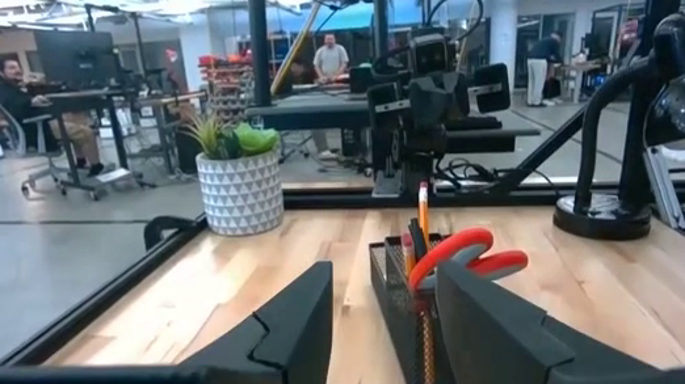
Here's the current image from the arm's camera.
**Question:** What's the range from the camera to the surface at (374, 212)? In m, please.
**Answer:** 0.59 m

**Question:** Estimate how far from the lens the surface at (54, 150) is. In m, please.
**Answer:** 3.84 m

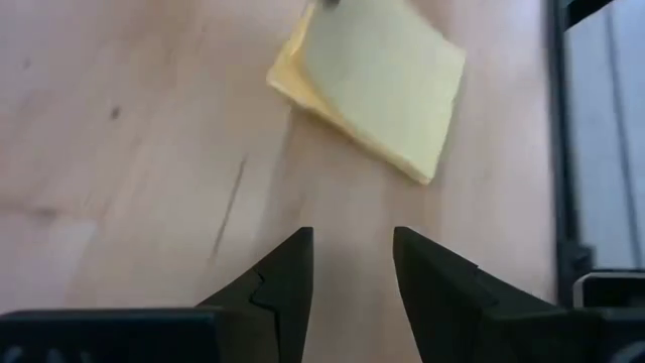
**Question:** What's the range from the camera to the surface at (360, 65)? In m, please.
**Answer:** 0.14 m

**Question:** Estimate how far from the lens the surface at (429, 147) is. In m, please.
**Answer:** 0.15 m

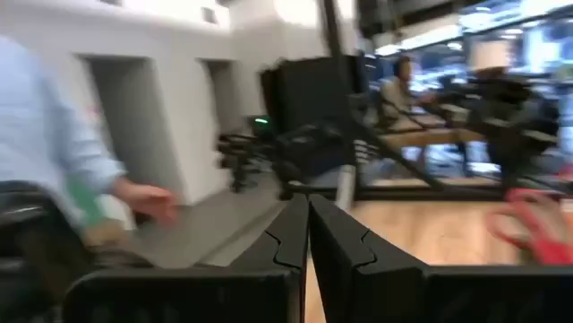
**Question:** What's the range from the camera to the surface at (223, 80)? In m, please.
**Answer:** 4.55 m

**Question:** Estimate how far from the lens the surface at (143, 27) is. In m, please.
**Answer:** 3.60 m

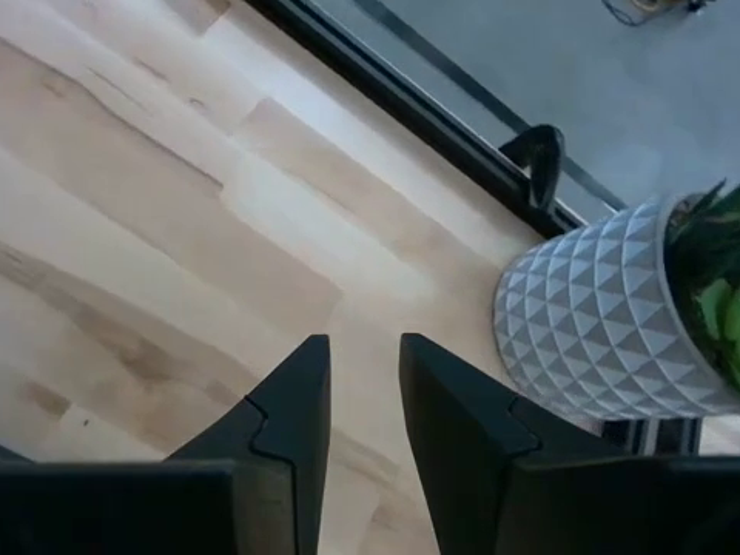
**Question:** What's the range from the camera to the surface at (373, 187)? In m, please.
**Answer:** 0.35 m

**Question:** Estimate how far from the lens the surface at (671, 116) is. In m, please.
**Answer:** 2.27 m

